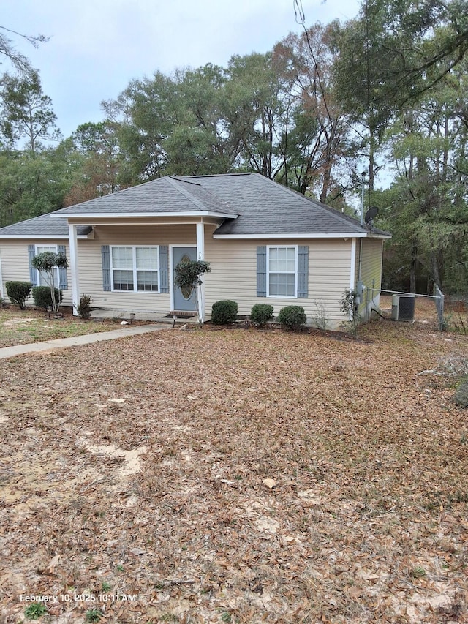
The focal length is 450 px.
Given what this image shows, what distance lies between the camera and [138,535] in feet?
10.0

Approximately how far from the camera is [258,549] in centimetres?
295

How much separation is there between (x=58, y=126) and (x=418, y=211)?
27.9m

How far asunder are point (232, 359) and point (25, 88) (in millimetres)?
6677

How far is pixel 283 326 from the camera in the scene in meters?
11.7

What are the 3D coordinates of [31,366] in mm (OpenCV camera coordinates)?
(-3385, 915, 7492)

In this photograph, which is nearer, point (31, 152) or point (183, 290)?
point (183, 290)

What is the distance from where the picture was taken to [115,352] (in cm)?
875

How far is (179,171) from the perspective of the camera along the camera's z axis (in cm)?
2261

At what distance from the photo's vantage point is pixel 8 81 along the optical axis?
27.4 feet

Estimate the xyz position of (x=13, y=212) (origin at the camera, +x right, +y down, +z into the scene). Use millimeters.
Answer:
(-13123, -5920, 26734)

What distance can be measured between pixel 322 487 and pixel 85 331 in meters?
8.75

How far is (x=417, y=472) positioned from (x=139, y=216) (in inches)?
396

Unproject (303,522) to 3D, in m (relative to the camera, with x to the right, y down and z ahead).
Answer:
(0.51, 1.54, 3.28)

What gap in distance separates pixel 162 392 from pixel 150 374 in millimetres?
1034

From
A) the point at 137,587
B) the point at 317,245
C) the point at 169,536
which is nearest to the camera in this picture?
the point at 137,587

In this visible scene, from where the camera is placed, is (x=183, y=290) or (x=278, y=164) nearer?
(x=183, y=290)

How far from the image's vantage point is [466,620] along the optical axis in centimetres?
240

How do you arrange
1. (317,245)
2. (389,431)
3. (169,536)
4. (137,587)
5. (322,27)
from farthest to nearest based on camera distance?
1. (322,27)
2. (317,245)
3. (389,431)
4. (169,536)
5. (137,587)

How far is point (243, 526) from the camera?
3201 millimetres

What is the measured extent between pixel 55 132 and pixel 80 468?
35563mm

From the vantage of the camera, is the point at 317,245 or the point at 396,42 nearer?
the point at 396,42

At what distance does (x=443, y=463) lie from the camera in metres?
4.20
